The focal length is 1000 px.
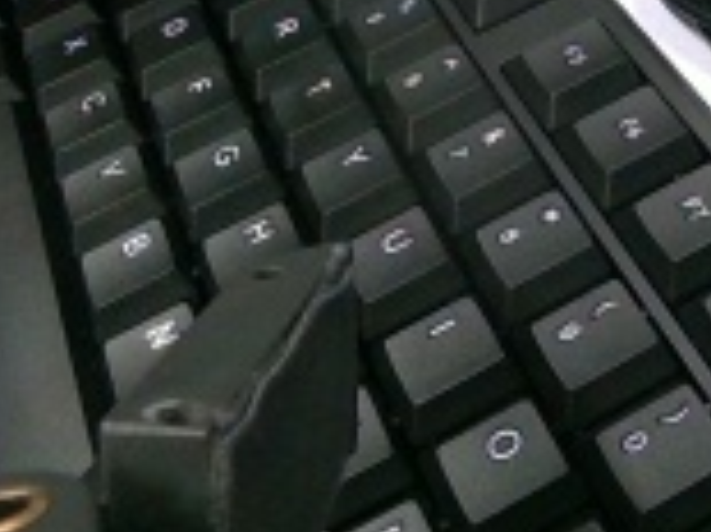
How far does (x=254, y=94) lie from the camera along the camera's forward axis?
0.615 feet

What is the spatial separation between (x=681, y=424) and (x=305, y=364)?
0.204 feet

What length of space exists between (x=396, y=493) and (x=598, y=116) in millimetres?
65

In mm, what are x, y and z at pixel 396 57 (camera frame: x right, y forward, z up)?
(8, 176, 37)

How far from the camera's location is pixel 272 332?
7.9 cm

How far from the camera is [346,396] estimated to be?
91mm

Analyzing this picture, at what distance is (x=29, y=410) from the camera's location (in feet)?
0.532

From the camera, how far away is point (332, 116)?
17.3 centimetres

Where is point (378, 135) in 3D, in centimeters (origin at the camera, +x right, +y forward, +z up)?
(0.4, 16.7, 2.2)

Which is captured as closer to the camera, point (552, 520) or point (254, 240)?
point (552, 520)

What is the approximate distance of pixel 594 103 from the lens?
0.520 feet

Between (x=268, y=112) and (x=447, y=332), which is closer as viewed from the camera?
(x=447, y=332)

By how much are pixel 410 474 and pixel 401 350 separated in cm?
1.8

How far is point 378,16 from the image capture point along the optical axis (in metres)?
0.183

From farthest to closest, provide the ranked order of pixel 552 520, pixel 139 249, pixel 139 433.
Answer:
pixel 139 249 → pixel 552 520 → pixel 139 433

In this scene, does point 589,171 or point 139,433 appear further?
point 589,171

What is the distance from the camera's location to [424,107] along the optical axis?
0.166 meters

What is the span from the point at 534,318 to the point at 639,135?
0.034 metres

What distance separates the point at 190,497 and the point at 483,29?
12.8cm

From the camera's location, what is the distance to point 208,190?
173mm

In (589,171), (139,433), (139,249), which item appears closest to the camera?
(139,433)

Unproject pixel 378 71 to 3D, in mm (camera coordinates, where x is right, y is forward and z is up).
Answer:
(5, 177, 34)
